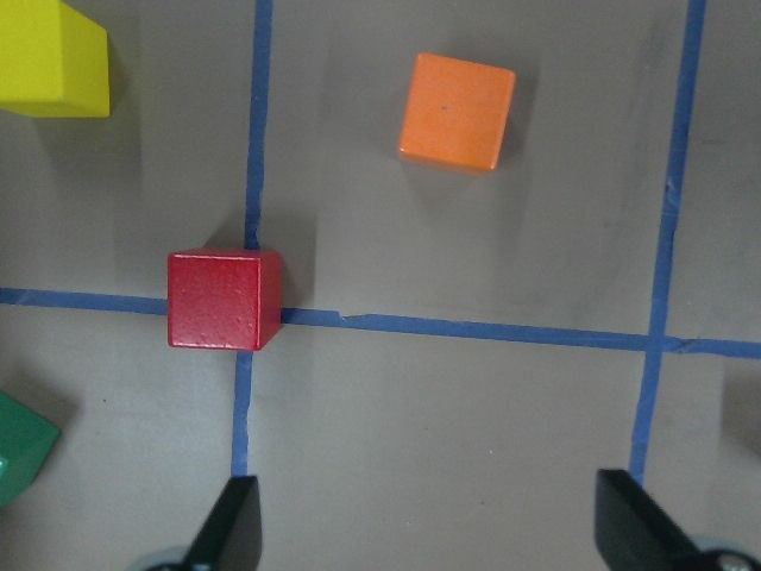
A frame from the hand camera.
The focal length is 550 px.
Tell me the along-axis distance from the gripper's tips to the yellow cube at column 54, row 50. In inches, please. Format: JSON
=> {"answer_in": 5.0}
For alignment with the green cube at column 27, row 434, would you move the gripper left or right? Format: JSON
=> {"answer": "left"}
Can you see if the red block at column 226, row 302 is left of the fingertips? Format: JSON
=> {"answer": true}
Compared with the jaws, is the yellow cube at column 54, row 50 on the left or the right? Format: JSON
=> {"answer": "left"}
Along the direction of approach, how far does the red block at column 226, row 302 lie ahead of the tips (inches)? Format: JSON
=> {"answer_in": 5.1}
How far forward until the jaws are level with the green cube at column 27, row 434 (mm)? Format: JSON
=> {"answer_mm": 160}
